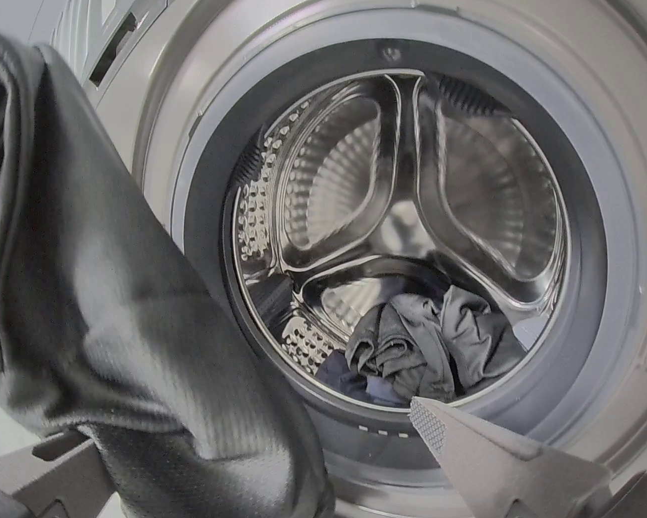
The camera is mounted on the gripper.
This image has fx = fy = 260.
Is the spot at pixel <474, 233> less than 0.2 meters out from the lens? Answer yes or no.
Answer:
no
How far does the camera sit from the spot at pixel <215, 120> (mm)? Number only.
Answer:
155
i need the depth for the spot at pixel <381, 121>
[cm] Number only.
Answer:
39
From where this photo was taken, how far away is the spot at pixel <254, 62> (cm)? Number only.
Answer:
13
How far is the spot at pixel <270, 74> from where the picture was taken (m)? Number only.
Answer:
0.13
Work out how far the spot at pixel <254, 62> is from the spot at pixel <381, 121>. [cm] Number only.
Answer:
31
